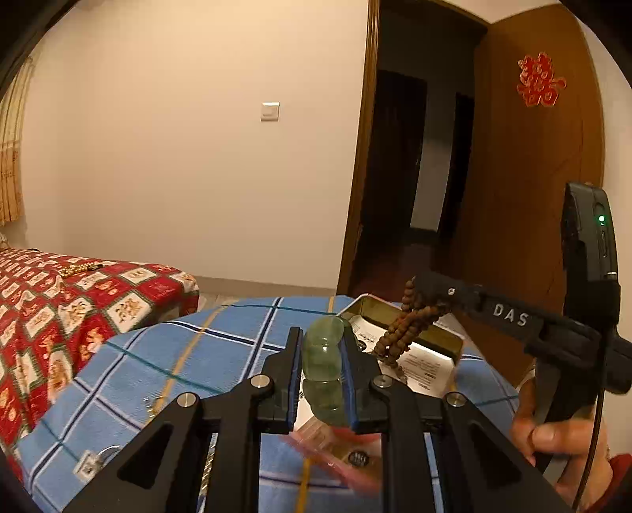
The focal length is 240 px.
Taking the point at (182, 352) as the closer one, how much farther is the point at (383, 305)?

2.4 inches

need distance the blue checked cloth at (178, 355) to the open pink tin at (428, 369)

11.8 inches

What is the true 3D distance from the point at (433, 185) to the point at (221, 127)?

102.6 inches

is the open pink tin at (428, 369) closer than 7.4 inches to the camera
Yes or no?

no

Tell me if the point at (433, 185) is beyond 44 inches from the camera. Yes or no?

yes

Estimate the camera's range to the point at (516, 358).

31.7 inches

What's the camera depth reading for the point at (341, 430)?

7.6 inches

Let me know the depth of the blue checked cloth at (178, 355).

9.5 inches

